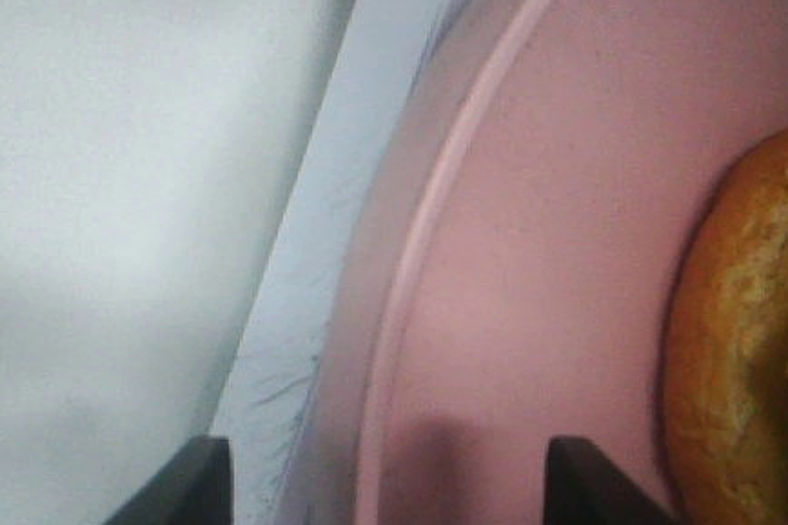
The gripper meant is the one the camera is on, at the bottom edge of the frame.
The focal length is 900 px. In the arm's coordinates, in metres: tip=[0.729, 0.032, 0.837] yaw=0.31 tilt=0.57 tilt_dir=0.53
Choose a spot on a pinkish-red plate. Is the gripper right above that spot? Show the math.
Pinkish-red plate: pixel (538, 191)
Spot straight below the gripper: (244, 385)
Error right in the picture ≈ 0.050 m
Error up in the picture ≈ 0.033 m
Picture right, in the arm's axes = (cos(yaw), sin(yaw)) = (cos(0.31), sin(0.31)) = (0.952, 0.305)
Picture up, in the arm's axes = (-sin(yaw), cos(yaw)) = (-0.305, 0.952)
Move = error right * picture right + error up * picture up = 0.050 * (0.952, 0.305) + 0.033 * (-0.305, 0.952) = (0.038, 0.047) m
Goal = tip + move = (0.729, 0.032) + (0.038, 0.047) = (0.767, 0.079) m
Length of the move = sqrt(0.038^2 + 0.047^2) = 0.060 m
Lined up (within 0.02 m)? 0.060 >= 0.02, so no
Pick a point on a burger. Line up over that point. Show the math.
Burger: pixel (783, 391)
Spot straight below the gripper: (244, 385)
Error right in the picture ≈ 0.093 m
Error up in the picture ≈ -0.006 m
Picture right, in the arm's axes = (cos(yaw), sin(yaw)) = (cos(0.31), sin(0.31)) = (0.952, 0.305)
Picture up, in the arm's axes = (-sin(yaw), cos(yaw)) = (-0.305, 0.952)
Move = error right * picture right + error up * picture up = 0.093 * (0.952, 0.305) + (-0.006) * (-0.305, 0.952) = (0.090, 0.023) m
Goal = tip + move = (0.729, 0.032) + (0.090, 0.023) = (0.819, 0.055) m
Length of the move = sqrt(0.090^2 + 0.023^2) = 0.093 m
Already lined up (within 0.02 m)? 0.093 >= 0.02, so no
